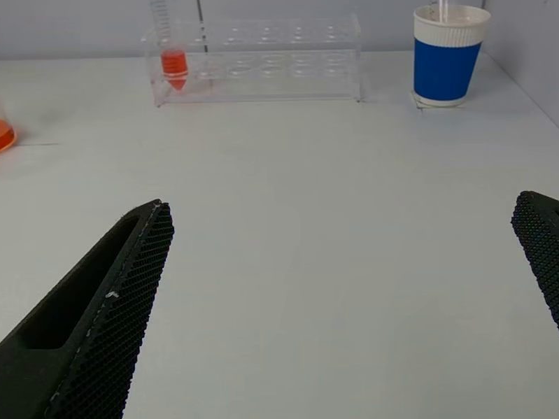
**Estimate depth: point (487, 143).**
43.1 centimetres from the camera.

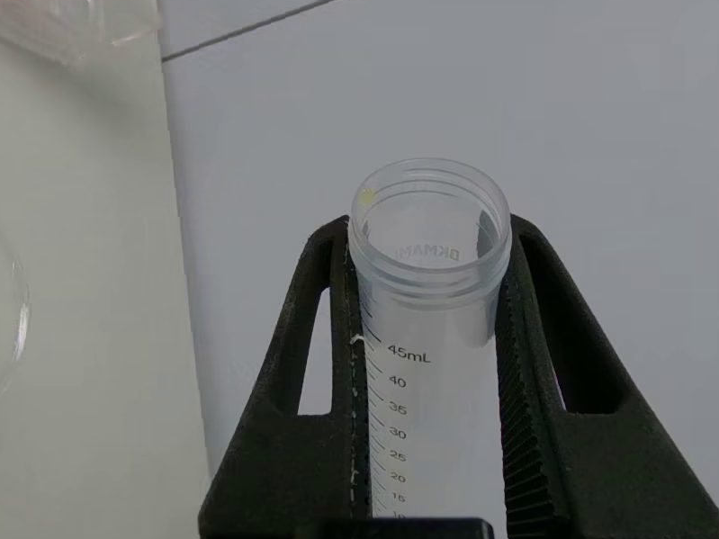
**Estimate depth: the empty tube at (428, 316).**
15.0 centimetres from the camera.

